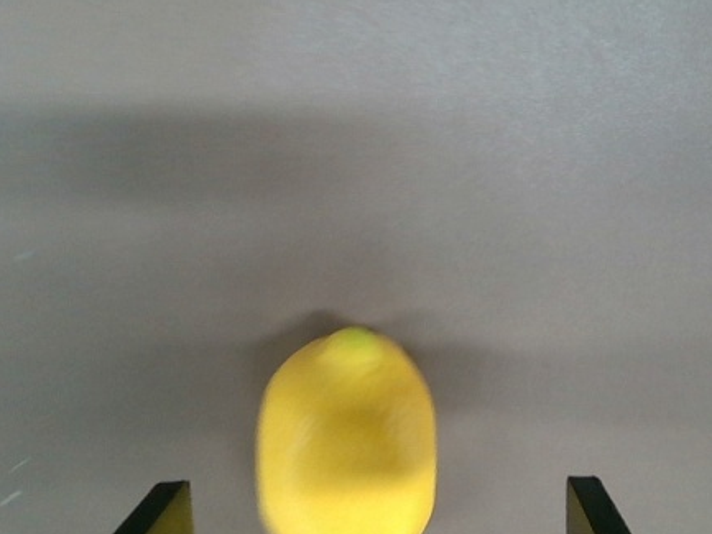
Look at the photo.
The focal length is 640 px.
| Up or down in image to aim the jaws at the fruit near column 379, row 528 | Down |
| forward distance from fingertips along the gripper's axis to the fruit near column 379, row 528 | 4 centimetres |
